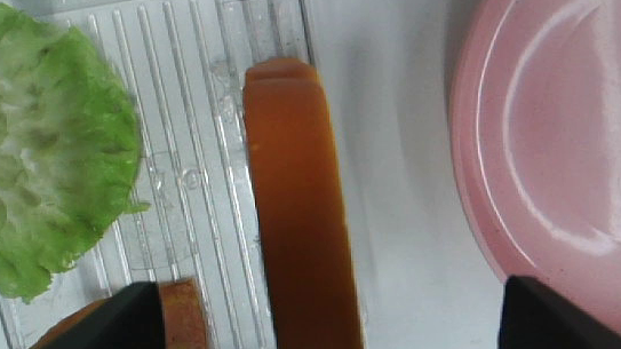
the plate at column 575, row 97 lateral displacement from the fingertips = right by 10.6 cm
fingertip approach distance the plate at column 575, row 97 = 13.3 cm
